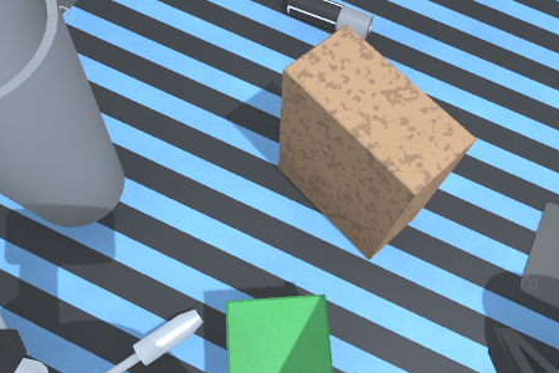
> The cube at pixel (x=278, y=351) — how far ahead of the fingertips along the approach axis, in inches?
Around 2.0 inches to go.
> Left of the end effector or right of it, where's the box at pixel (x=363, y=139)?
Right, as far as I can tell.
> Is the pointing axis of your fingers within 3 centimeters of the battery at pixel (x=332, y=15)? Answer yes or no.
No.
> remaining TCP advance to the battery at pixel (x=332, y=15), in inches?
I'd say 8.8 inches.
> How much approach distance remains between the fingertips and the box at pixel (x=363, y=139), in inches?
Estimated 3.2 inches.
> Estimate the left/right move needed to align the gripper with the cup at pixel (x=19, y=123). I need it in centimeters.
About 7.6 centimeters left.
